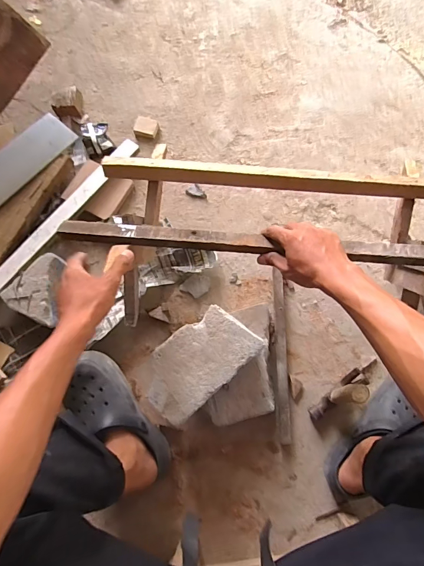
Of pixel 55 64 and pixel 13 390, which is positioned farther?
pixel 55 64

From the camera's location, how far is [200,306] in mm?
773

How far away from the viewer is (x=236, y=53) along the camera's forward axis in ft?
3.091

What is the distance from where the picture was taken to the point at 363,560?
0.348 metres

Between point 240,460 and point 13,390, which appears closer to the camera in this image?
point 13,390

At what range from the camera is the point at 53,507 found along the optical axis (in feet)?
1.366

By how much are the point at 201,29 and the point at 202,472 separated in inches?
42.57

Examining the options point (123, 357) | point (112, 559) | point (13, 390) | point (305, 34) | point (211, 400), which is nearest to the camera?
point (13, 390)

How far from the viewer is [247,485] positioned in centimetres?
68.4

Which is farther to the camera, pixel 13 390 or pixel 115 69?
pixel 115 69

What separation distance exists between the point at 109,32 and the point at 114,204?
522 millimetres

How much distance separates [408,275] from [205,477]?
0.530m

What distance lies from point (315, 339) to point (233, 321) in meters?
0.221

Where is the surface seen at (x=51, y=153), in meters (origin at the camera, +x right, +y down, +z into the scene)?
(-0.362, -0.296, 0.843)

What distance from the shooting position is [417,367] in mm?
311

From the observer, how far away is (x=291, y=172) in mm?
652

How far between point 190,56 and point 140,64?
0.135m

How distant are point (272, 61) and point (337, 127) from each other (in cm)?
25.9

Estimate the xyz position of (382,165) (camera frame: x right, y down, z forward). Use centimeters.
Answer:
(40.9, -28.1, 82.7)

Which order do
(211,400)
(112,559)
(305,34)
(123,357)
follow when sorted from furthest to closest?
(305,34) > (123,357) > (211,400) > (112,559)

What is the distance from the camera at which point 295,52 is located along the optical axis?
0.925 metres

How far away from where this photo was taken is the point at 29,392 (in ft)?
1.175

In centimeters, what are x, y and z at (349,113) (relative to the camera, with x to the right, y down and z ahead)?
(34.1, -41.7, 85.8)
